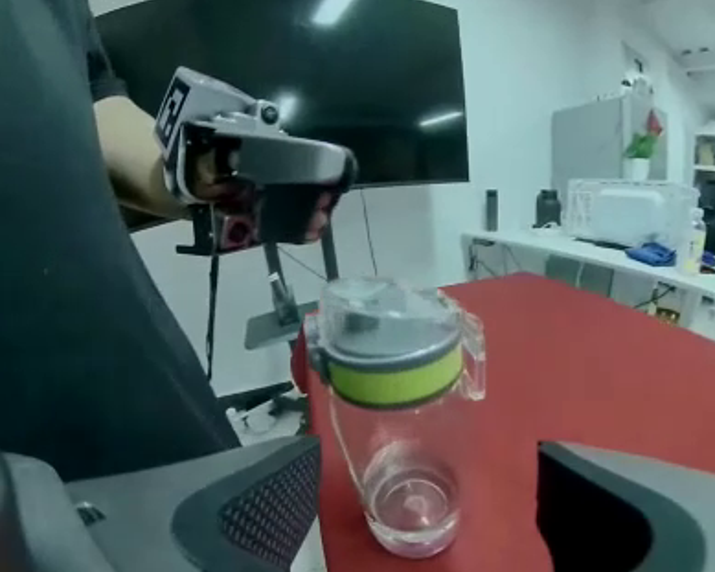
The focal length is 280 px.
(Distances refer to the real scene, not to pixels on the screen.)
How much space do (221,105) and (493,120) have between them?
5.371 ft

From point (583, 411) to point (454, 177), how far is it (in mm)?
947

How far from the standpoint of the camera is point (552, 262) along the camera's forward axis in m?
1.507

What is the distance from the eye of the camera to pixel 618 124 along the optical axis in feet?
2.995

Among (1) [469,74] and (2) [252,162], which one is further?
(1) [469,74]

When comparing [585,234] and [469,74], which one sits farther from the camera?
[469,74]

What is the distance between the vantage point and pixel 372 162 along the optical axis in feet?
2.974

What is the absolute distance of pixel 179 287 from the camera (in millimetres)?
1344

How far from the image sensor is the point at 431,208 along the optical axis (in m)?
1.411

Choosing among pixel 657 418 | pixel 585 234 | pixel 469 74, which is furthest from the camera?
pixel 469 74

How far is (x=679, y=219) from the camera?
1.675 feet

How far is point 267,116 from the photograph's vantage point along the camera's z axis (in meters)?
0.228

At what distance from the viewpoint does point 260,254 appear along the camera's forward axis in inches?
53.44

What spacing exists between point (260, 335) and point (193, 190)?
75.5 centimetres

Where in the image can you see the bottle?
[392, 420]

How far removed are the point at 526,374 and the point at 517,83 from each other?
1821 mm

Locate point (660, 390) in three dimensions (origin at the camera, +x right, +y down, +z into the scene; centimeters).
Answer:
(36.6, 12.8, 19.6)

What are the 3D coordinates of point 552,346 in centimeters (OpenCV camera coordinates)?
(29.2, 9.1, 34.5)
